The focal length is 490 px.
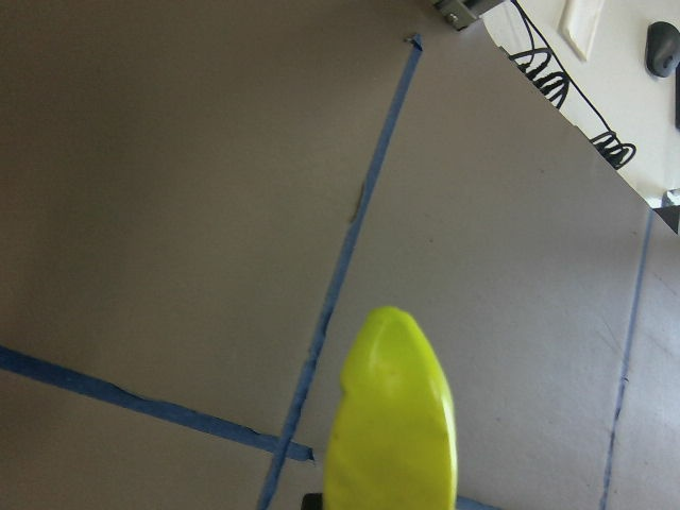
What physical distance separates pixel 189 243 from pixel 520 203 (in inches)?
12.74

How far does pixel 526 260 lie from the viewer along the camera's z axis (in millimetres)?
479

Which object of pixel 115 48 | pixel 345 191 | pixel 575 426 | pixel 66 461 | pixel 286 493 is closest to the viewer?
pixel 66 461

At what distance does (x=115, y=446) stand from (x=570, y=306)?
440 mm

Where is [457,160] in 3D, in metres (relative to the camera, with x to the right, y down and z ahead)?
(0.102, -0.085, 0.434)

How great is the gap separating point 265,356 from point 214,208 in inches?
3.95

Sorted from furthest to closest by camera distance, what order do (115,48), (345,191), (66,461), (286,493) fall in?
(345,191), (286,493), (115,48), (66,461)

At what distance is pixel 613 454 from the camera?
0.540 meters

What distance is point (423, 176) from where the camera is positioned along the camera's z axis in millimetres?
410

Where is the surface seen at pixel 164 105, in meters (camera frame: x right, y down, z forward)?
(-0.106, -0.091, 0.296)

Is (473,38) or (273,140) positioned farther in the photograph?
(473,38)

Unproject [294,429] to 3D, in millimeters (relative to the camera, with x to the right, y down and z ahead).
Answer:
(-31, 115, 329)

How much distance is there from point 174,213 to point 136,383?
3.93 inches

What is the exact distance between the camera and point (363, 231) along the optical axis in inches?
14.66

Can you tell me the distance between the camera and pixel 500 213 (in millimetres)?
462

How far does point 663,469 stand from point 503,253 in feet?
1.262

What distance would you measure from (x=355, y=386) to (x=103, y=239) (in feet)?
0.650

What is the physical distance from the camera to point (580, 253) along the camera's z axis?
1.742ft

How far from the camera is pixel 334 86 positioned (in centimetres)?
36.5

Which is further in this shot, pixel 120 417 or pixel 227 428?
pixel 227 428

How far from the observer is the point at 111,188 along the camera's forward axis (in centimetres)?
27.7

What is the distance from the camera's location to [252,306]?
0.319 metres

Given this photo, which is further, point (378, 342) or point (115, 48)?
point (115, 48)
